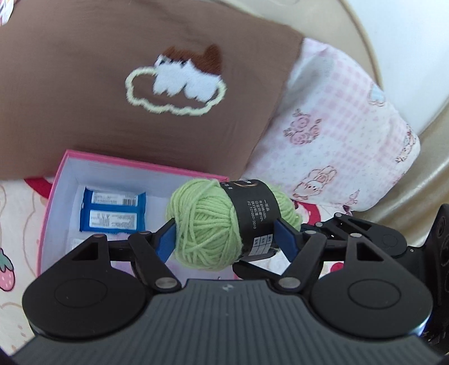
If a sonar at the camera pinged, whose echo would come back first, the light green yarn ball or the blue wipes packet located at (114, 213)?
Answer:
The light green yarn ball
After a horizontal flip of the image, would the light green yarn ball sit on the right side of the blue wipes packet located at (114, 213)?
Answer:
No
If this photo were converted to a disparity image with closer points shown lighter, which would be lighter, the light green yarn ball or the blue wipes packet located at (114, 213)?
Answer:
The light green yarn ball
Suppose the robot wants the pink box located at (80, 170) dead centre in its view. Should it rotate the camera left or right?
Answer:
Left
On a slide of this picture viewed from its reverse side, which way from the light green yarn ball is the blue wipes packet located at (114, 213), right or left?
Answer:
Right
